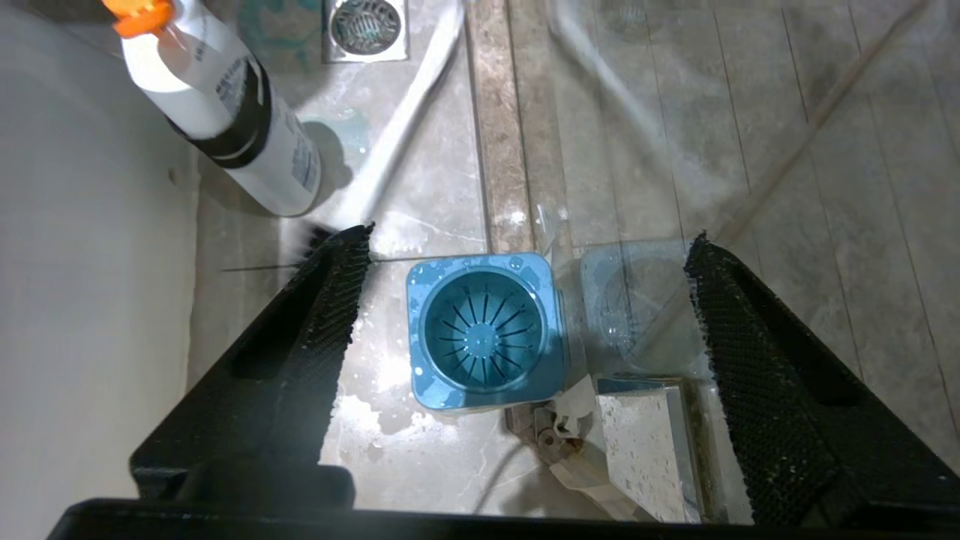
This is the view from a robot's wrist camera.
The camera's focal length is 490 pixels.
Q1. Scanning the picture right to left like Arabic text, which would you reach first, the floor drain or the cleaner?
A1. the floor drain

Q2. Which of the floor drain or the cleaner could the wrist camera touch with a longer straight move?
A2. the floor drain

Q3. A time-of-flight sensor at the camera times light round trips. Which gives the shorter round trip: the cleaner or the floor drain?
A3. the cleaner

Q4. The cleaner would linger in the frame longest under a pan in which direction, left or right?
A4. left

